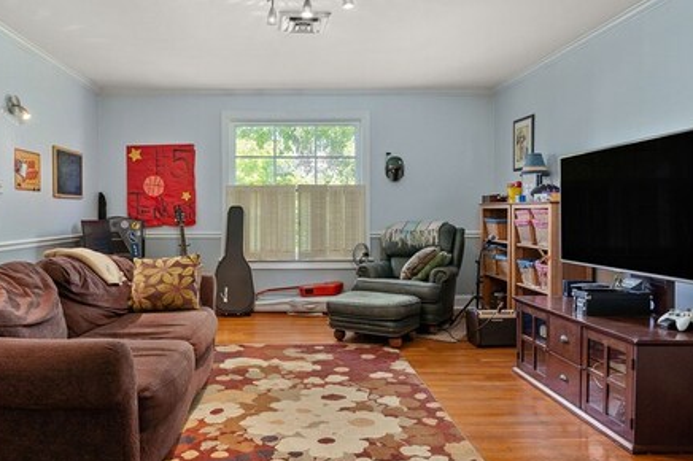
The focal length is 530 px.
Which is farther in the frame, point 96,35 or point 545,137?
point 545,137

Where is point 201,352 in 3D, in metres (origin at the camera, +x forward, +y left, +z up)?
(2.76, 0.77, -0.64)

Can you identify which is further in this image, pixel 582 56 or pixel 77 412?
pixel 582 56

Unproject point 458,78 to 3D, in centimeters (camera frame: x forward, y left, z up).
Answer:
(549, -109, 152)

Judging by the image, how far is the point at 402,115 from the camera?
5933mm

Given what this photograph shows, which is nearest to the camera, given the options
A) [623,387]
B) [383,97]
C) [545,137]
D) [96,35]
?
[623,387]

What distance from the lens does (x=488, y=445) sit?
2.56m

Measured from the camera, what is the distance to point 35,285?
7.61ft

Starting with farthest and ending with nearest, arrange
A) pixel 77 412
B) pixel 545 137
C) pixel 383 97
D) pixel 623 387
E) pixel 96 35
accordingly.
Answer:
pixel 383 97, pixel 545 137, pixel 96 35, pixel 623 387, pixel 77 412

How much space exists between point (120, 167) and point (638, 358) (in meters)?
4.98

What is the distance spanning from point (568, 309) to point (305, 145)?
11.3 feet

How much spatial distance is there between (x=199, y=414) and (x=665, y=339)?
2.23 m

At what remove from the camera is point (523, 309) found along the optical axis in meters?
3.67

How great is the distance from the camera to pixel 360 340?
4.47 meters

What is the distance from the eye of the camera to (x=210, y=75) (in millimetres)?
5035

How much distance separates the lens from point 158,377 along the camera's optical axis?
6.26 ft

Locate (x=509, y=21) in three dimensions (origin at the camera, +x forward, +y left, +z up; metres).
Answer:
(3.84, -1.11, 1.45)

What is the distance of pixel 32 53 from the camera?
4015mm

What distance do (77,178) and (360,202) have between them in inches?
115

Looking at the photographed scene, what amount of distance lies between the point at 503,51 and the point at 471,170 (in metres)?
1.67

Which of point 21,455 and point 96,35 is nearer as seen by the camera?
point 21,455

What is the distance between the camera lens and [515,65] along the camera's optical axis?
5.07 meters

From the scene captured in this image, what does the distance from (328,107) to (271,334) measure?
2608 mm
